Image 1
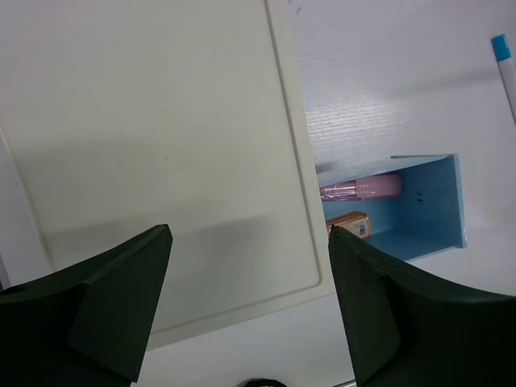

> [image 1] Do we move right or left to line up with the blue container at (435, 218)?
Right.
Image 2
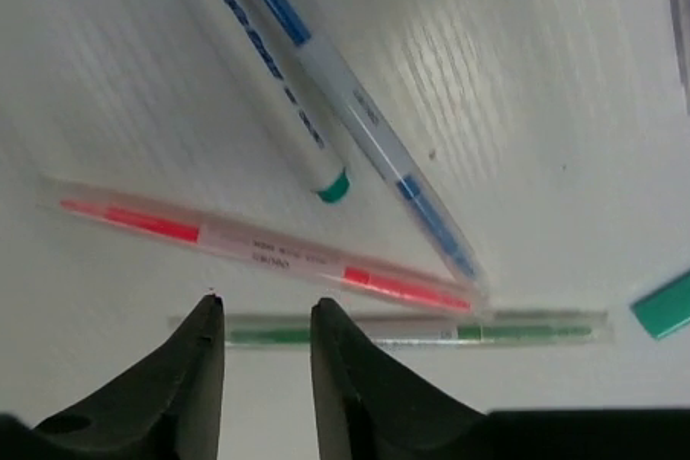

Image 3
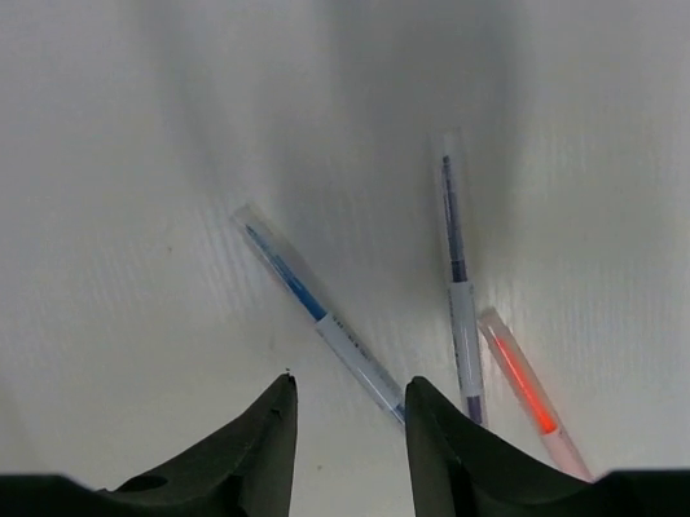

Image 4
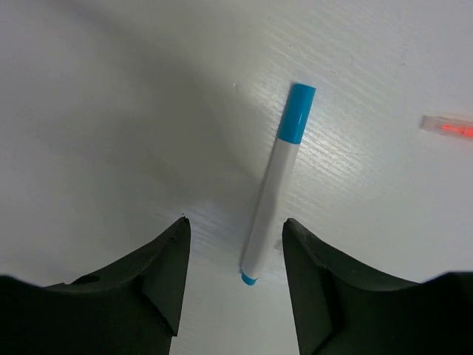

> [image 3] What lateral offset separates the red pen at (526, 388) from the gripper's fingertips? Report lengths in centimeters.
Right: 7 cm.
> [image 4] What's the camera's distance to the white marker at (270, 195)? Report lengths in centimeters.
Roughly 17 cm.
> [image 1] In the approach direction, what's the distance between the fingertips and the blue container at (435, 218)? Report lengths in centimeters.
Roughly 7 cm.
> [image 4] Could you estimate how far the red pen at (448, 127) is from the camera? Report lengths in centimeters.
Roughly 17 cm.
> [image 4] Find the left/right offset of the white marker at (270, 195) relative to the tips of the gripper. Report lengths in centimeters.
Right: 2 cm.
